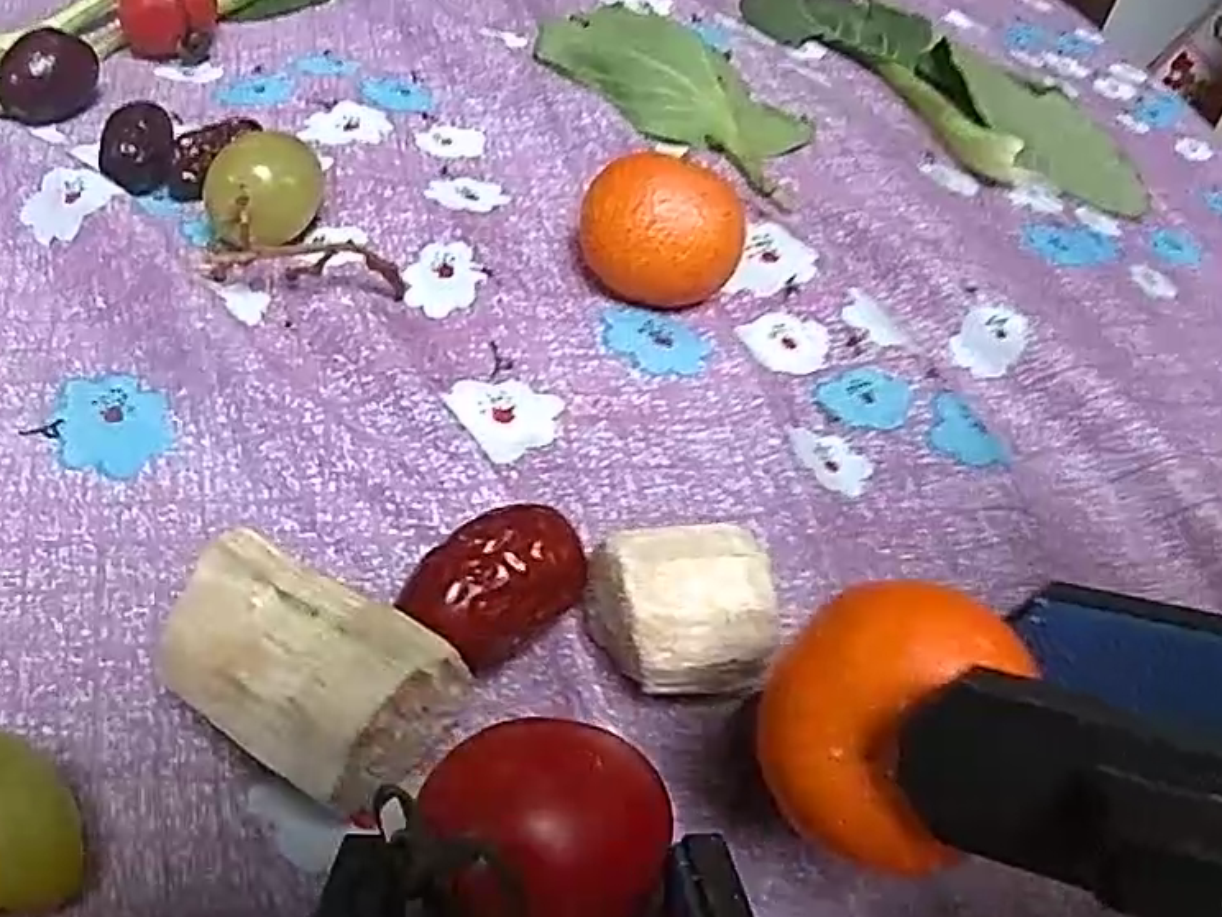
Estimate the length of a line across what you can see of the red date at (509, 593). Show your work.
Physical size ≈ 1.9 cm
Edges: (455, 531), (543, 633)
Size in pixels = √((543 - 455)² + (633 - 531)²) = 135 px
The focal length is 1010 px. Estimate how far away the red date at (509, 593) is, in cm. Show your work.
Distance from the camera = focal length × physical size / size in pixels = 1010 × 1.9 / 135 = 14.2 cm
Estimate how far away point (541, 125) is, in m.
0.253
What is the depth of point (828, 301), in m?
0.218
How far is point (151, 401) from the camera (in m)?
0.178
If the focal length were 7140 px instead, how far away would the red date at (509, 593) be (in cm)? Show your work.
Distance from the camera = focal length × physical size / size in pixels = 7140 × 1.9 / 135 = 100.5 cm
